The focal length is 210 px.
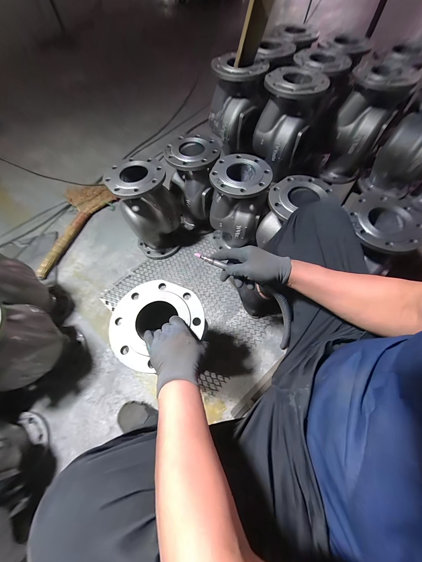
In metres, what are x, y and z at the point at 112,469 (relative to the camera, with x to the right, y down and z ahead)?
(-0.121, 0.233, 0.256)

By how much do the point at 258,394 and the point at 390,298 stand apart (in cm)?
53.4

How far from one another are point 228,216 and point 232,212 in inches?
0.89

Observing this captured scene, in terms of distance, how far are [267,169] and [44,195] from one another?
1434 millimetres

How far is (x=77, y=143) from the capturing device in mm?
1415

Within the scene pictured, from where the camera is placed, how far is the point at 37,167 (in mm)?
1240

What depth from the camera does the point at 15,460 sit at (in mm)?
550

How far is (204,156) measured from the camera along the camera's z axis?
76.5 cm

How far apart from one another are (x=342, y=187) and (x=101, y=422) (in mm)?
1419

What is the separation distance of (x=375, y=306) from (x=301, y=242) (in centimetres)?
19.1

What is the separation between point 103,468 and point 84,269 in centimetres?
92.4

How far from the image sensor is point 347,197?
100.1cm

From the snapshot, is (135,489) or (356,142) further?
(356,142)

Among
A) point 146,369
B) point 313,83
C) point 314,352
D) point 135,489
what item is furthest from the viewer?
point 313,83

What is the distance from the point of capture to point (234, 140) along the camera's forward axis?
0.93m

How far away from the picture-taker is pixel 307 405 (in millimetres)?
308

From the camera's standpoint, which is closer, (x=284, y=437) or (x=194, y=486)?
(x=194, y=486)

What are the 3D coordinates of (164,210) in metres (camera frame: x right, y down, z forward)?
(-0.183, -0.279, 0.821)

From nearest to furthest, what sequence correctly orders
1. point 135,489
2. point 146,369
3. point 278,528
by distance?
1. point 135,489
2. point 278,528
3. point 146,369

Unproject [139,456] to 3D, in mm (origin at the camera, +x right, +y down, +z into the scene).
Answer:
(-96, 237, 280)

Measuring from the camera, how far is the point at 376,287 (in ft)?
1.16

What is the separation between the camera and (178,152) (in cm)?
78.3

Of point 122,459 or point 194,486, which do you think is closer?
point 194,486
